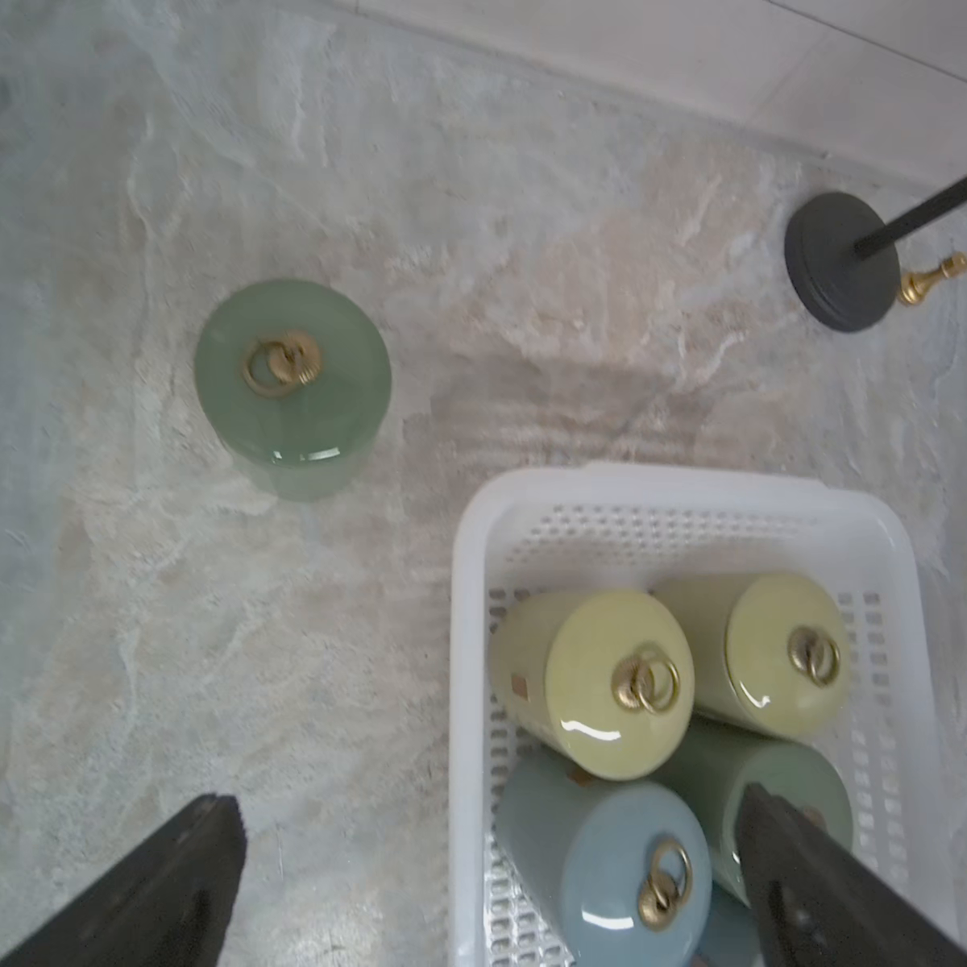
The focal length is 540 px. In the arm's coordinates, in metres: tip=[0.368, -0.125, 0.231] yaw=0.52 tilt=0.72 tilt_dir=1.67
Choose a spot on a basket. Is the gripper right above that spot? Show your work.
Basket: pixel (661, 490)
Going straight down, the gripper lands at: (363, 670)
Gap right in the image ~ 0.124 m
Gap up in the image ~ 0.081 m
Image right, in the arm's axes = (cos(yaw), sin(yaw)) = (cos(0.52), sin(0.52)) = (0.868, 0.497)
Image up, in the arm's axes = (-sin(yaw), cos(yaw)) = (-0.497, 0.868)
Move = gap right * image right + gap up * image up = 0.124 * (0.868, 0.497) + 0.081 * (-0.497, 0.868) = (0.067, 0.132) m
Target = tip + move = (0.368, -0.125) + (0.067, 0.132) = (0.435, 0.007) m
Length of the move = sqrt(0.067**2 + 0.132**2) = 0.148 m
Lined up (within 0.02 m)? 0.148 >= 0.02, so no
